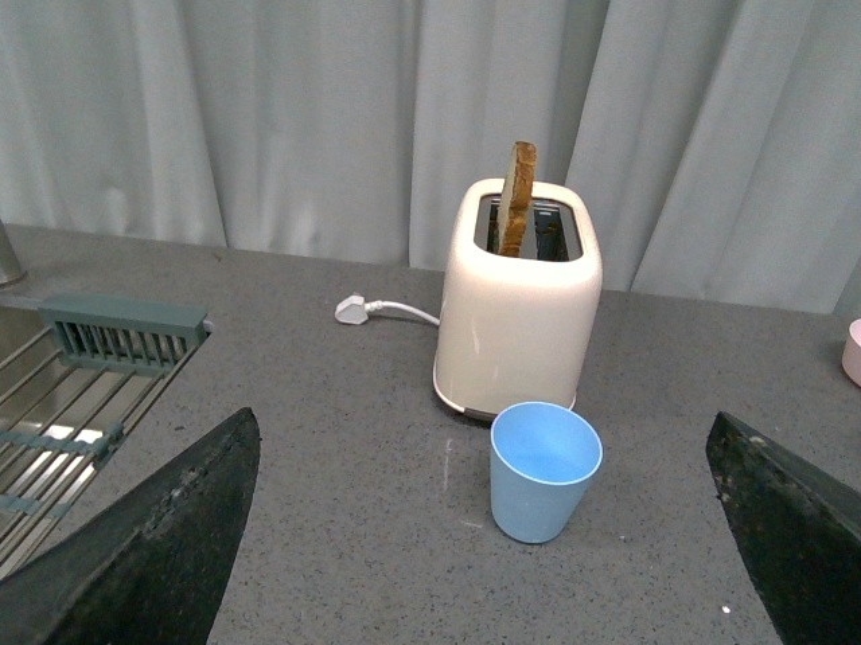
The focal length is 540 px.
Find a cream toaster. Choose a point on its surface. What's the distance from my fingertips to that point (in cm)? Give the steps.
Where the fingertips would meet: at (484, 427), depth ≈ 10.2 cm
Cream toaster: at (518, 315), depth ≈ 42.9 cm
Ahead = object depth - fingertip depth = 42.9 - 10.2 = 32.7 cm
Right of the fingertips ≈ 6.1 cm
Down from the fingertips ≈ -3.1 cm
Distance = √(ahead² + right² + down²) = √(32.7² + 6.1² + (-3.1)²) = 33.4 cm
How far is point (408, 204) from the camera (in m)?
0.71
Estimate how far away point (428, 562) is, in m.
0.39
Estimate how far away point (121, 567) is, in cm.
6.3
